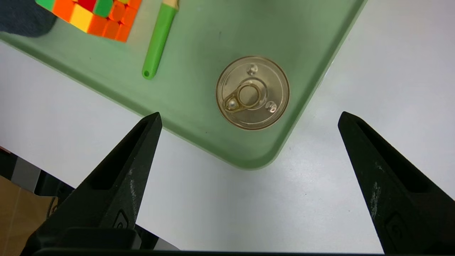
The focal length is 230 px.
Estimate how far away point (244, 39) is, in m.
0.236
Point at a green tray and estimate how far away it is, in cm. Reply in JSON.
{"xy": [291, 31], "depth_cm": 22.9}
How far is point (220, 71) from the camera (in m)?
0.244
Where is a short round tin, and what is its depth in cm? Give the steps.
Pixel: (253, 84)
Opposite edges: (215, 93), (289, 93)
Size in pixels = 289 - 215 = 74 px
True size ~ 6.5 cm
Depth = focal length * true size / size in pixels = 230 * 6.5 / 74 = 20.2 cm
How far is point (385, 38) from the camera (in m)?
0.219
